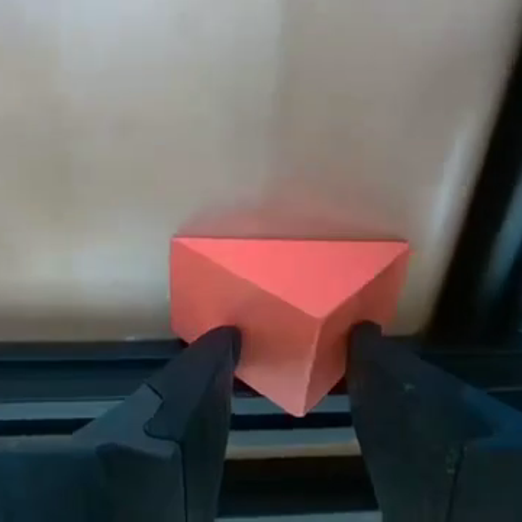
How far should the fingers shift up or down, in the wrist frame, to be in line with the red wedge-shaped block at column 287, row 313? (in cm)
Answer: Up by 1.2cm
